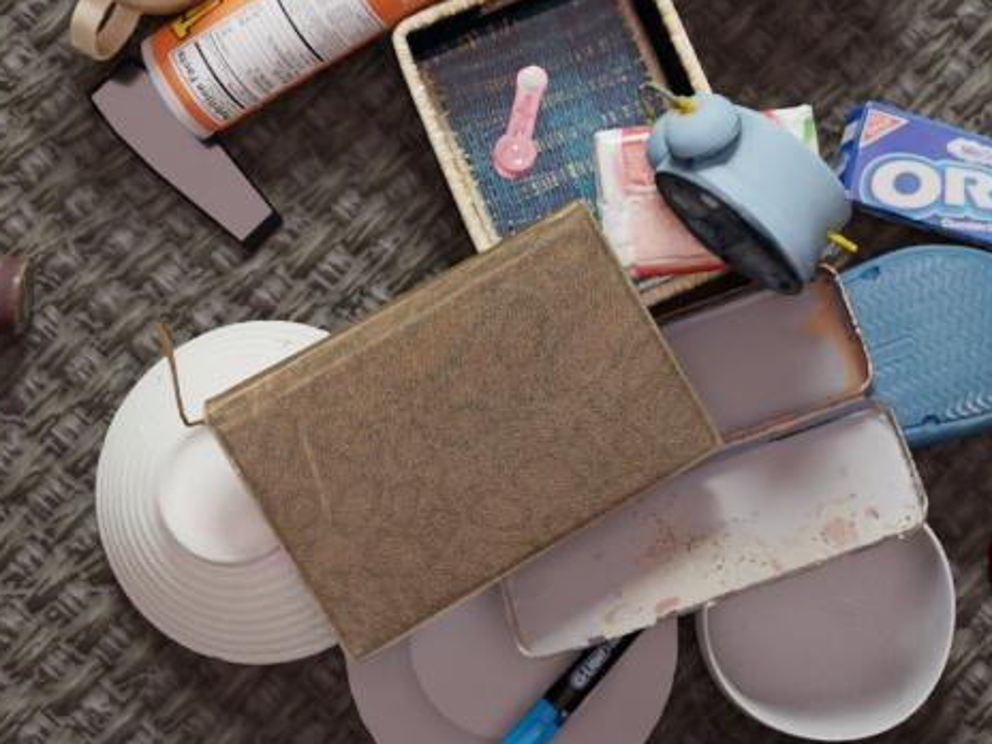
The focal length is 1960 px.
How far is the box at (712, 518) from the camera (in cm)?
99.1
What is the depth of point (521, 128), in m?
0.99
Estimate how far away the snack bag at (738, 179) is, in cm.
98.8
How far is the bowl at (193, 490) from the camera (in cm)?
99.8
